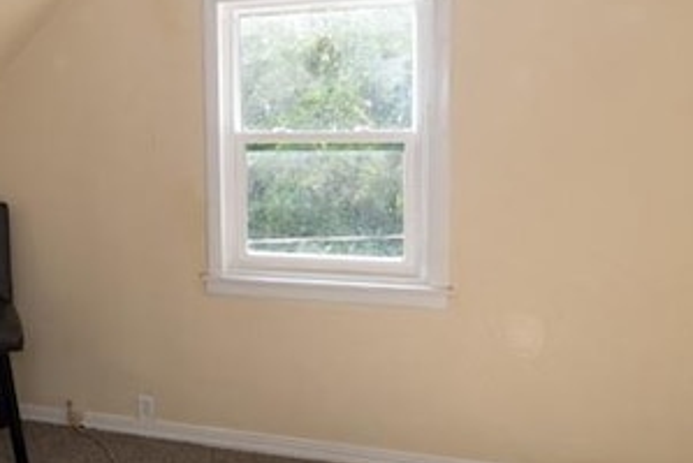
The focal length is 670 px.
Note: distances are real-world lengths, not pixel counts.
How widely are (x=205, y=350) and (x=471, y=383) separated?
3.38 feet

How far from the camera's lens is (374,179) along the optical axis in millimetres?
2582

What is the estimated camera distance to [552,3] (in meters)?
2.31

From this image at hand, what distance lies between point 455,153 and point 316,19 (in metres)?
0.73

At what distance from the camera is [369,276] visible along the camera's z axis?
2.63 meters

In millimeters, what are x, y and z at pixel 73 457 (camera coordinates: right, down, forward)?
(-1094, 897, 2575)

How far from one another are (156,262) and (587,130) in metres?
1.67

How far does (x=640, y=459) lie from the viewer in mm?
2531

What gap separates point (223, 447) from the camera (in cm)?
274

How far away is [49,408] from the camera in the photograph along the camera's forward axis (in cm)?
285

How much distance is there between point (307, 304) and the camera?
8.60 feet

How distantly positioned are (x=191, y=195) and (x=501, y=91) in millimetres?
1217

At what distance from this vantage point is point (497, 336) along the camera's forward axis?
2528mm

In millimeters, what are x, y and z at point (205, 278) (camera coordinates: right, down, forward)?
(-581, 189, 2651)

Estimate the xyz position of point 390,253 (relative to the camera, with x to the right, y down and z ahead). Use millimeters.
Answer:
(151, 78, 2636)

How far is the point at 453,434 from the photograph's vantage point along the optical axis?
2.61 m

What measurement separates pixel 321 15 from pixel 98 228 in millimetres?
1260

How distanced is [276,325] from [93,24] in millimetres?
1424
